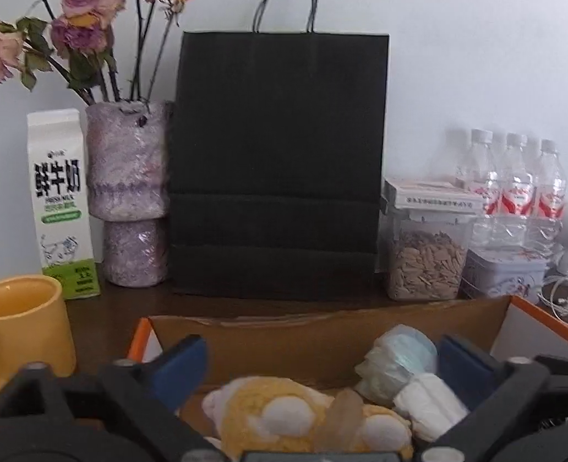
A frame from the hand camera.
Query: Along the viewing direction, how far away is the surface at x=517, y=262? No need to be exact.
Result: 47 cm
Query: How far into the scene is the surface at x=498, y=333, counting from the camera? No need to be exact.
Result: 35 cm
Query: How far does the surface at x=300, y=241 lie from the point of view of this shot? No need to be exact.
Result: 49 cm
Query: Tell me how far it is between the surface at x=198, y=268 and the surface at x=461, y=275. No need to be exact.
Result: 34 cm
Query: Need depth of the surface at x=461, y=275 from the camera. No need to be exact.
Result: 49 cm
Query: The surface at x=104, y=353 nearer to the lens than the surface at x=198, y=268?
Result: yes
